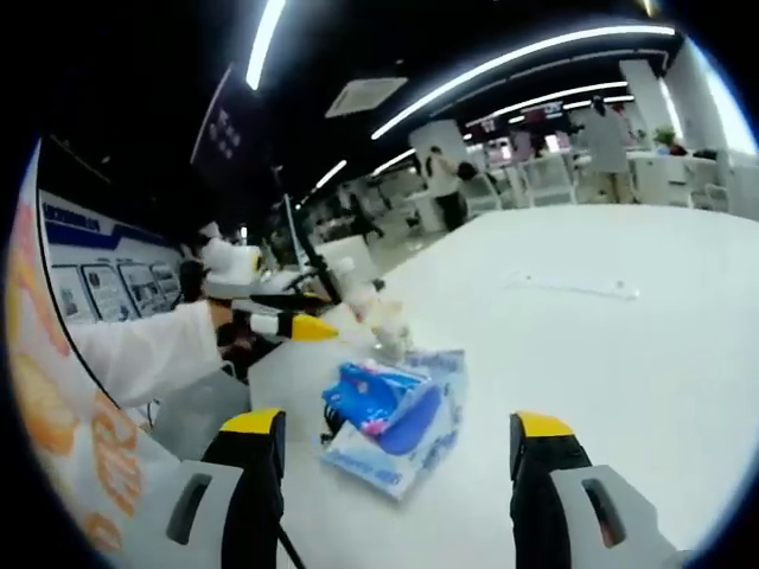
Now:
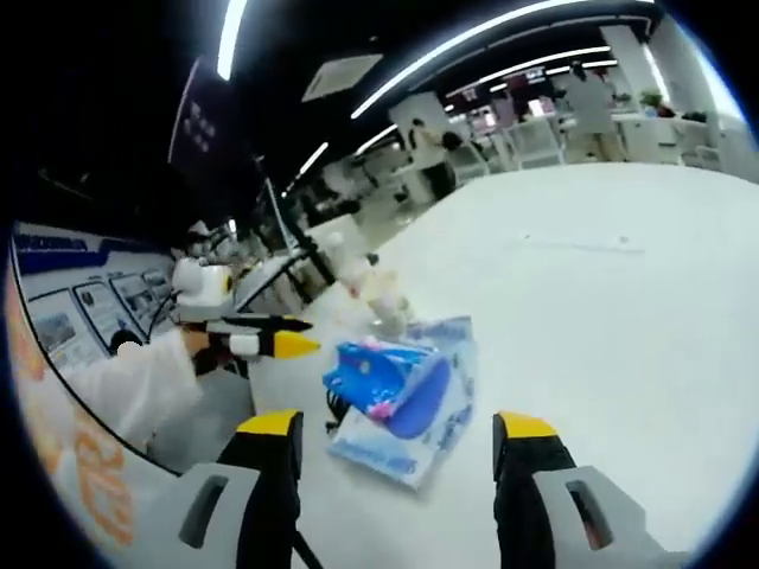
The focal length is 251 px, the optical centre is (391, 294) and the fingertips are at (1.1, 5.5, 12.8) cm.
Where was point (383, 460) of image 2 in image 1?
[371, 471]
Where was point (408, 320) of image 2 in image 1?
[407, 348]
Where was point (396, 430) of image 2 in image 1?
[386, 447]
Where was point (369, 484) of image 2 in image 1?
[356, 492]
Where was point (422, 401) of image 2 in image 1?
[412, 422]
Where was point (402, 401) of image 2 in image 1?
[394, 421]
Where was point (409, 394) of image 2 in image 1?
[401, 416]
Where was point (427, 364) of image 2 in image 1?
[420, 390]
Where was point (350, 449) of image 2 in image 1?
[342, 459]
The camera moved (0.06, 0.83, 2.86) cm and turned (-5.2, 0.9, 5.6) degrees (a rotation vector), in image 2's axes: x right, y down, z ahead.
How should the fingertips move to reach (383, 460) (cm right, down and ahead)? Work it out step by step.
Same point in image 1: (371, 471)
Lens distortion: too large to triangulate
Depth by eye ≈ 19.3 cm
Right of the camera ≈ -0.7 cm
Down from the camera ≈ 15.1 cm
Offset = (right, down, depth) − fingertips = (-0.7, 15.1, 19.3) − (1.1, 5.5, 12.8) = (-1.8, 9.6, 6.5) cm
Is that point where the fingertips would close? no
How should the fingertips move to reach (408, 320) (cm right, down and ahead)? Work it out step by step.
Same point in image 1: (407, 348)
Lens distortion: small
Without the rotation = (407, 348) rotated by (5.2, -0.9, -5.6) degrees = (407, 323)
Shift in y = 323 − 320 = 3 px, too small to triangulate
Depth by eye ≈ 38.9 cm
Right of the camera = (x − centre x) × depth / focal length = (408 − 391) × 38.9 / 251 = 2.6 cm
Down from the camera = (y − centre y) × depth / focal length = (320 − 294) × 38.9 / 251 = 4.0 cm
Offset = (right, down, depth) − fingertips = (2.6, 4.0, 38.9) − (1.1, 5.5, 12.8) = (1.5, -1.5, 26.1) cm
Is that point where the fingertips would close? no
